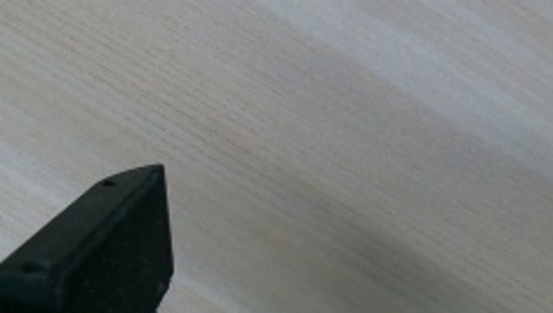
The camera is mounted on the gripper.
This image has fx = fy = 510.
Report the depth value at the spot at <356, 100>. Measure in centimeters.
15.2

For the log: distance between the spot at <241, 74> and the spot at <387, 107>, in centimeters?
4.5

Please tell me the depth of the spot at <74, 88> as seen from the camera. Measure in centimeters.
15.5

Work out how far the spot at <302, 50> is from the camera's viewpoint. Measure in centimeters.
15.4

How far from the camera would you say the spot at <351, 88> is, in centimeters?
15.2

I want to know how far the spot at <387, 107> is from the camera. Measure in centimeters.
15.1

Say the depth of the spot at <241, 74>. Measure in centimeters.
15.4

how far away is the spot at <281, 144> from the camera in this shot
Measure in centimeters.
15.1

